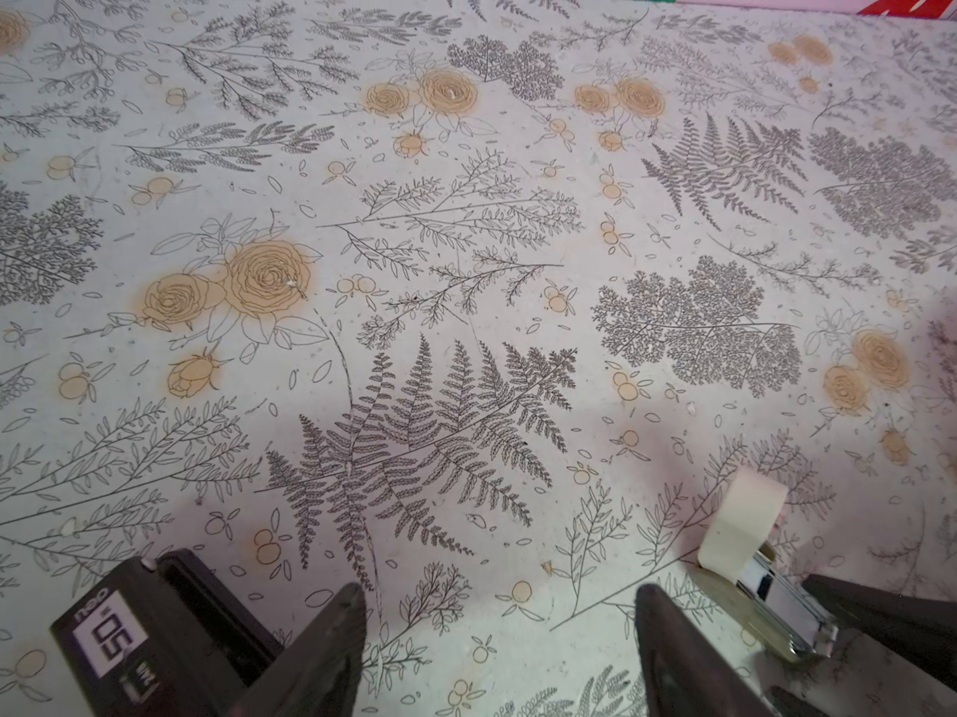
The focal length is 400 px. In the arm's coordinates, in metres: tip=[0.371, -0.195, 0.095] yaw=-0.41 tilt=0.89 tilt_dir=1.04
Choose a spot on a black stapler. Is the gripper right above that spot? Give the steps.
Black stapler: pixel (109, 640)
Spot straight below the gripper: (469, 589)
Gap right in the image ≈ -0.111 m
Gap up in the image ≈ -0.010 m
Image right, in the arm's axes = (cos(yaw), sin(yaw)) = (cos(-0.41), sin(-0.41)) = (0.917, -0.399)
Image up, in the arm's axes = (-sin(yaw), cos(yaw)) = (0.399, 0.917)
Move = gap right × image right + gap up × image up = -0.111 × (0.917, -0.399) + (-0.010) × (0.399, 0.917) = (-0.106, 0.035) m
New position = tip + move = (0.371, -0.195) + (-0.106, 0.035) = (0.265, -0.160) m
Length of the move = √((-0.106)² + 0.035²) = 0.112 m
Lined up (within 0.02 m)? 0.112 ≥ 0.02, so no
